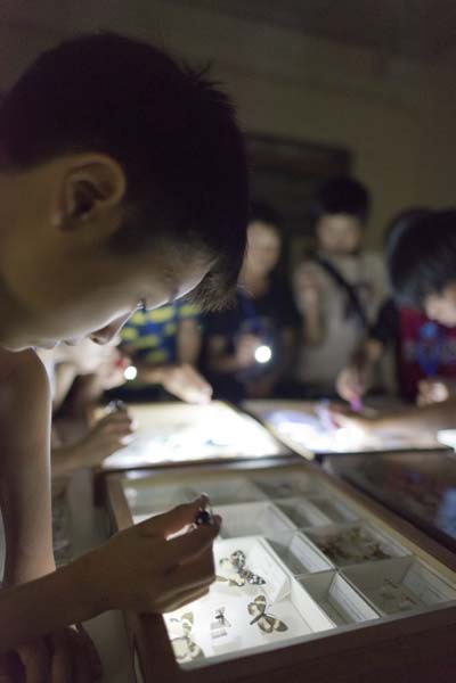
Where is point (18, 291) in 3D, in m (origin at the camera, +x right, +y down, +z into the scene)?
(-0.20, -0.05, 0.48)

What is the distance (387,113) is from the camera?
265cm

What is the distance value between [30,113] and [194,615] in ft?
1.88

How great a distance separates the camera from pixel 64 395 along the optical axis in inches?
50.4

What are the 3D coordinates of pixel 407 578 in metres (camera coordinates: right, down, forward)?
(0.24, 0.32, 0.67)

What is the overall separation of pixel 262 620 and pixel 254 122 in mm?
2257

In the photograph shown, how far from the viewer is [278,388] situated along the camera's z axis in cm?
176

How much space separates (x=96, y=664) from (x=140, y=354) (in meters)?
1.10

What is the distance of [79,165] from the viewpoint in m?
0.43

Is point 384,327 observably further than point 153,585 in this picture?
Yes

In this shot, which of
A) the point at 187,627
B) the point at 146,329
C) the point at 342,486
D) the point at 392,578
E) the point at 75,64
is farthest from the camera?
the point at 146,329

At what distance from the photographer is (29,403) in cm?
62

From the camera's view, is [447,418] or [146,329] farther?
[146,329]

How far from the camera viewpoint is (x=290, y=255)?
2553 mm

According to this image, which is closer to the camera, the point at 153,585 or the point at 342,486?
the point at 153,585

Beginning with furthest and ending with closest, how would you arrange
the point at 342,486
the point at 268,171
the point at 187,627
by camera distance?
the point at 268,171
the point at 342,486
the point at 187,627

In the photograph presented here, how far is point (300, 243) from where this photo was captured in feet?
8.41

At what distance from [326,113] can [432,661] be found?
2.54m

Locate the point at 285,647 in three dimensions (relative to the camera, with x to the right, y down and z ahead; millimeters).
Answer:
(56, 298, 479)

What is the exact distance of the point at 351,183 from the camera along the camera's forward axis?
188cm

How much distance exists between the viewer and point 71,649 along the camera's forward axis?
521 mm

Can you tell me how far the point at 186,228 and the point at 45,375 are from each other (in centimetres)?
31

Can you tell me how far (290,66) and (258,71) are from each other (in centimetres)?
23
